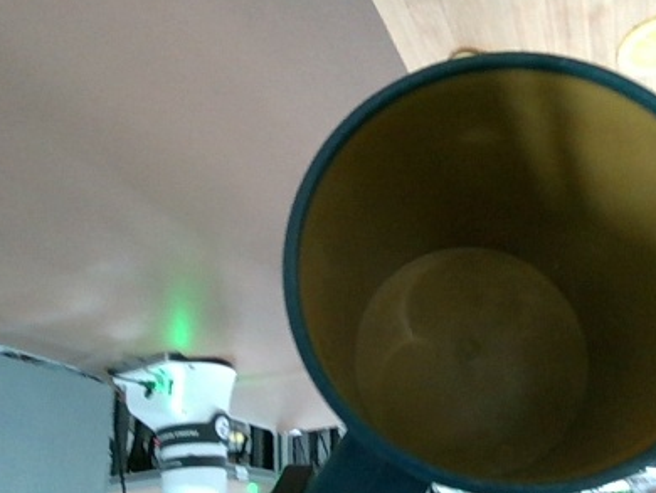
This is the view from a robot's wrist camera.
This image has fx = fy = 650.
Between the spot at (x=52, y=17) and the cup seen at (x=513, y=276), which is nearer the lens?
the cup seen at (x=513, y=276)
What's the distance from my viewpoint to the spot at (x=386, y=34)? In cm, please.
48.8 cm
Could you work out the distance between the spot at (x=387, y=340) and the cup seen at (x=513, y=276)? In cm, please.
3.8 cm
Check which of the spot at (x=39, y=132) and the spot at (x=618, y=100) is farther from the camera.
the spot at (x=39, y=132)
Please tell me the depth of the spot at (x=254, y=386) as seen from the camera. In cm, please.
135.4 cm
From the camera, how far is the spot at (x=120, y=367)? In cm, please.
118.4 cm
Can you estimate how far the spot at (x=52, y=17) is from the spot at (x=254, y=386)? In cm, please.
99.3 cm
